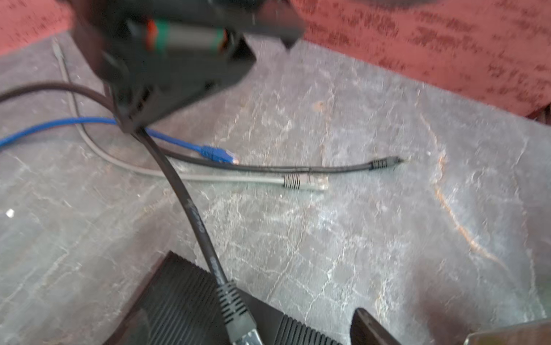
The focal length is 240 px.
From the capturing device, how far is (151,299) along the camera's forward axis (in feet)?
0.483

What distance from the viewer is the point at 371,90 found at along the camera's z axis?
369 mm

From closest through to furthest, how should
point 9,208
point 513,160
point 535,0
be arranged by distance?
point 9,208, point 513,160, point 535,0

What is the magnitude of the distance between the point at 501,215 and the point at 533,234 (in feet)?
0.083

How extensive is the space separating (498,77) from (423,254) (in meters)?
0.340

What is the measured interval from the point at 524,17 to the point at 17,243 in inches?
24.19

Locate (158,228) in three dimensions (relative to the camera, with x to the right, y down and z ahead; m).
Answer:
(-0.104, 0.047, 0.205)

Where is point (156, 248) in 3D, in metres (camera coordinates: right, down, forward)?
(-0.101, 0.060, 0.195)

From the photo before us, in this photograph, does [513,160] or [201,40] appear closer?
[201,40]

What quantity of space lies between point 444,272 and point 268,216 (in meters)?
0.151

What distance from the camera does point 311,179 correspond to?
245mm

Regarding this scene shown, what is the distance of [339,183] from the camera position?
0.853ft

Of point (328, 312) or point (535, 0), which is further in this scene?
point (535, 0)

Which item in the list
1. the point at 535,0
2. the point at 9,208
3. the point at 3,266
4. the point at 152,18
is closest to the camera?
the point at 152,18

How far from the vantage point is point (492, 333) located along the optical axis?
0.166m

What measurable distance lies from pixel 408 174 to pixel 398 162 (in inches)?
0.66

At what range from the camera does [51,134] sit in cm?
25.5

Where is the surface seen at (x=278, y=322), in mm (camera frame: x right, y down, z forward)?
(1, 89, 151)

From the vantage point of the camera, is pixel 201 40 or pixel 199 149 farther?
pixel 199 149

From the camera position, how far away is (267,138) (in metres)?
0.289

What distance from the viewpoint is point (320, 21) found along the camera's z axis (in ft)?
1.574

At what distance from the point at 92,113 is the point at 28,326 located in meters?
0.223

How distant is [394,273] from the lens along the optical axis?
20.9 cm
